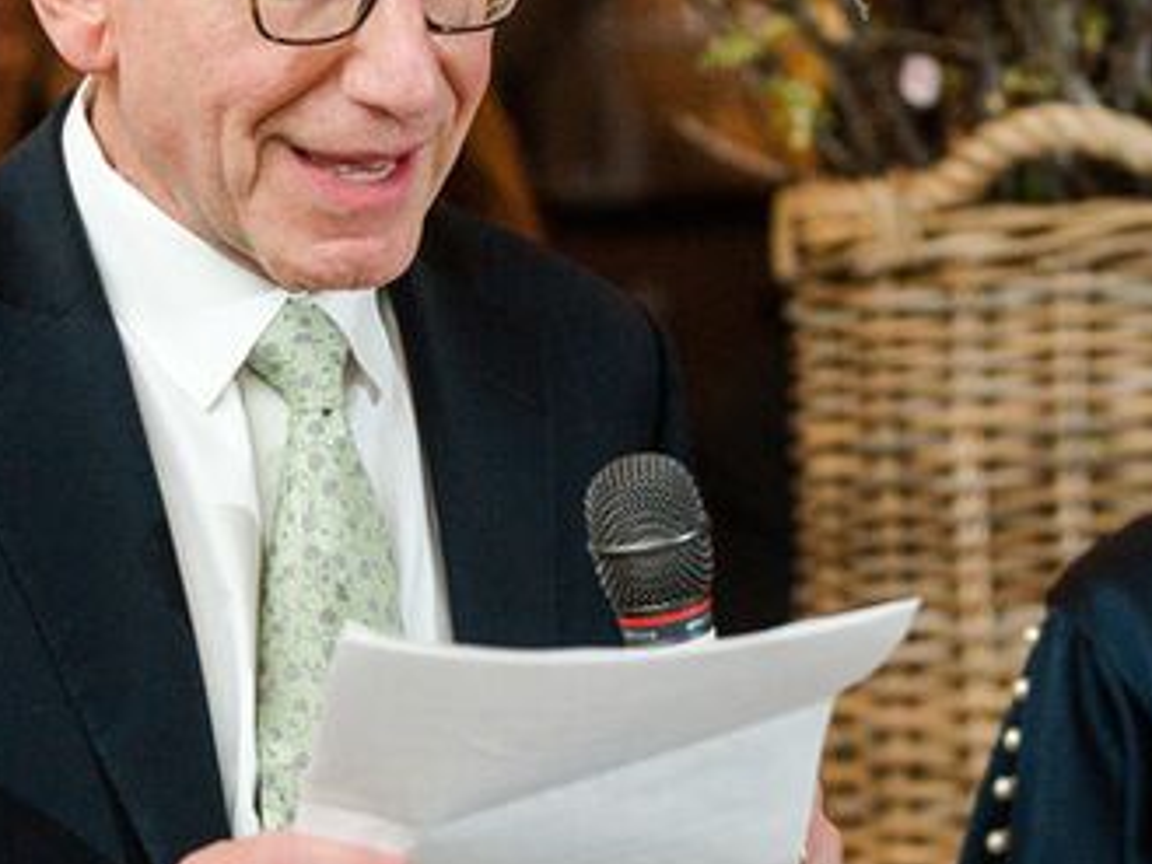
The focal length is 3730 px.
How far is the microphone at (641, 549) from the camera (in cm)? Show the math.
Edge pixels: (637, 453), (664, 645)
Physical size across the line of sight: about 8.1 cm
Size in the image = sqrt((664 - 637)^2 + (645 - 453)^2) = 194 px
Distance = focal length * physical size / size in the image = 3730 * 8.1 / 194 = 155.7 cm
